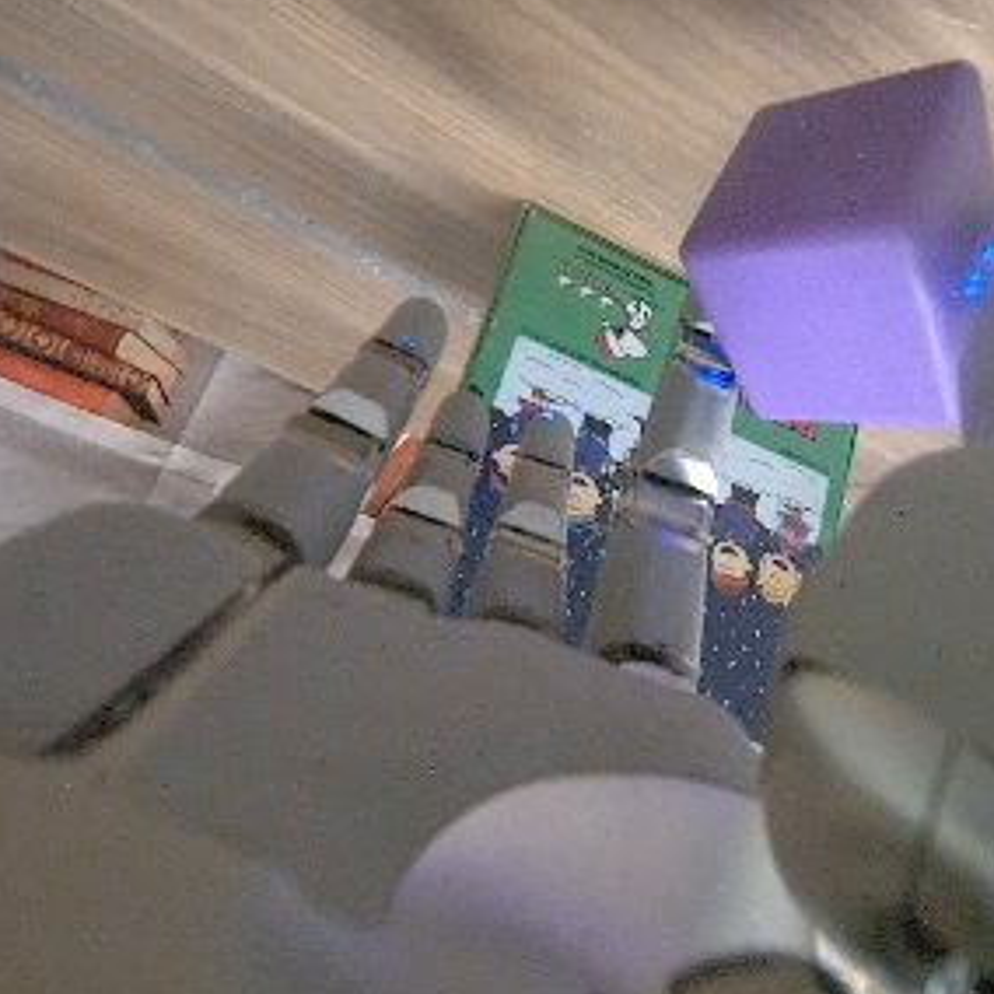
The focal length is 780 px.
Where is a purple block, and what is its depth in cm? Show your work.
Position in the image: (841, 215)
Opposite edges: (684, 243), (974, 243)
Span in the image = 974 - 684 = 290 px
True span ≈ 4.4 cm
Distance from the camera = focal length * true span / span in the image = 780 * 4.4 / 290 = 11.8 cm
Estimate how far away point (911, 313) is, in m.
0.12
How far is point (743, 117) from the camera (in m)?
0.22
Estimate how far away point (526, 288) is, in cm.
27.8
